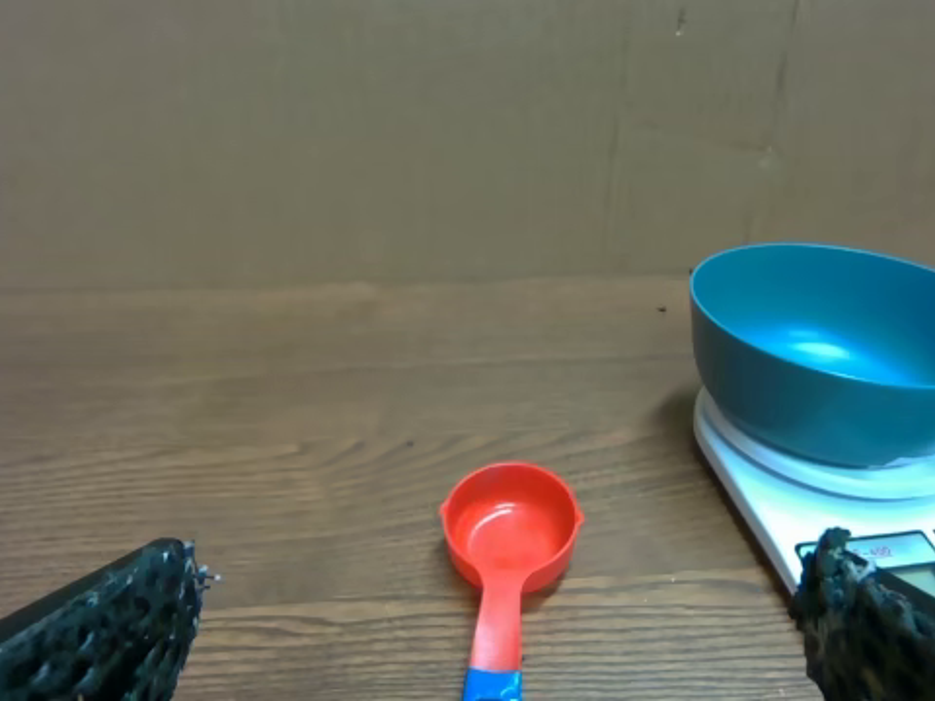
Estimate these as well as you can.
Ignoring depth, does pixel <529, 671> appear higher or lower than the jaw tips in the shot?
lower
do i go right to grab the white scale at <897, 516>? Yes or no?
yes
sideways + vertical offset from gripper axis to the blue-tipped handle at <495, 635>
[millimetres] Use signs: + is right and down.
[-4, 142]
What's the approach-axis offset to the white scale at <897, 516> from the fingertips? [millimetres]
172
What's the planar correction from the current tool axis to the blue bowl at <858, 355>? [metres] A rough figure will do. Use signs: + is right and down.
[0.22, 0.11]
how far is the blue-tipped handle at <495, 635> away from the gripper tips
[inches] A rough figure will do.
7
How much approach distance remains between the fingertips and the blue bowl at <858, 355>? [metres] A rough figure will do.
0.29
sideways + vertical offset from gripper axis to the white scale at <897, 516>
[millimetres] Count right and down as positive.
[192, 137]
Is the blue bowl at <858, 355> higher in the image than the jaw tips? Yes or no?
yes
